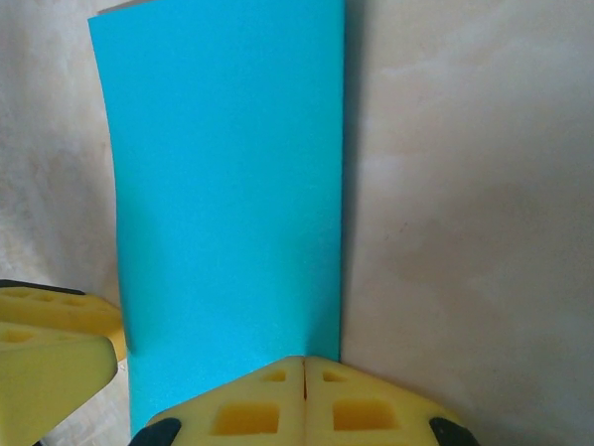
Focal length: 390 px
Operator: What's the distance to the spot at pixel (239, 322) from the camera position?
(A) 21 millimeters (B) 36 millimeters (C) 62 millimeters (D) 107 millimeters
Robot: D
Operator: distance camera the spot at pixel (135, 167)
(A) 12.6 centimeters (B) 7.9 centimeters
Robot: A
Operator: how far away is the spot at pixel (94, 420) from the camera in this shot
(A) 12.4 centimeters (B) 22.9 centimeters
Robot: B
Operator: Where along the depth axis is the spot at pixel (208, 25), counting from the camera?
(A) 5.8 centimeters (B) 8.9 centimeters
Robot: B
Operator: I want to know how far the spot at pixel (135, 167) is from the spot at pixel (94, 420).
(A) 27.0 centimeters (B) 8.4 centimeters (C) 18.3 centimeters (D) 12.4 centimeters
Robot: C
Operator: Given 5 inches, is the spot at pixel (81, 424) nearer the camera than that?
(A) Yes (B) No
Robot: B
